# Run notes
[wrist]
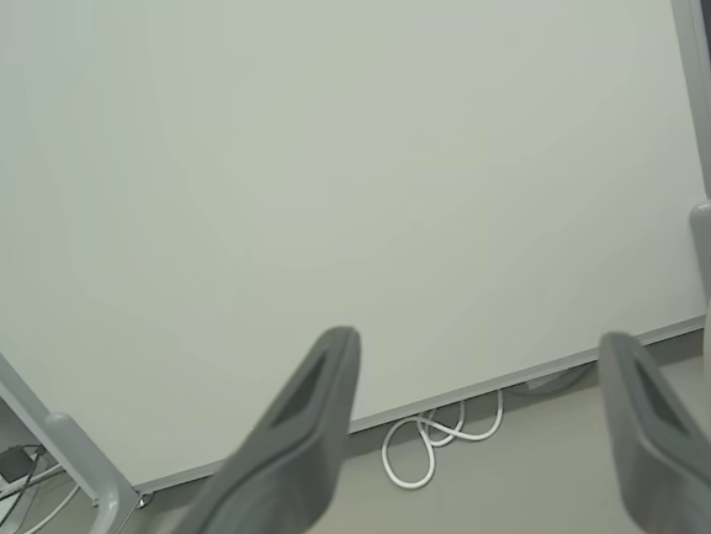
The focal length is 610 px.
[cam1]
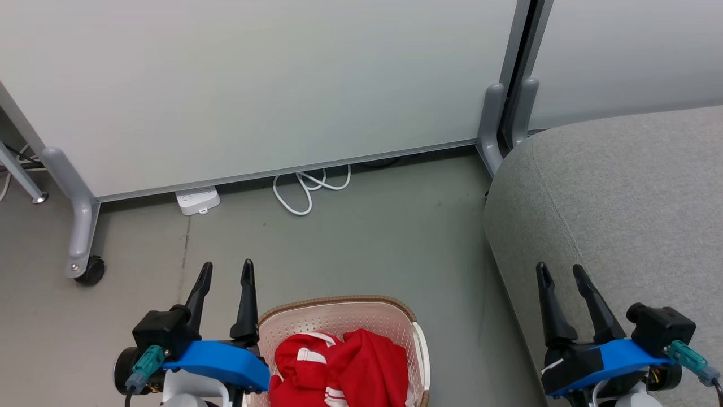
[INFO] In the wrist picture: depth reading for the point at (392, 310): 81.0 centimetres.
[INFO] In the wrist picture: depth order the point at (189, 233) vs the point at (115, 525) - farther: The point at (115, 525).
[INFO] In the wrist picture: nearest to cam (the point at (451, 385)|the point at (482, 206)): The point at (482, 206).
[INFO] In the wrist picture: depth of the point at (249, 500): 7.5 centimetres.
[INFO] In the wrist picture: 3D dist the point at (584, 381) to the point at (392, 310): 31.2 centimetres.
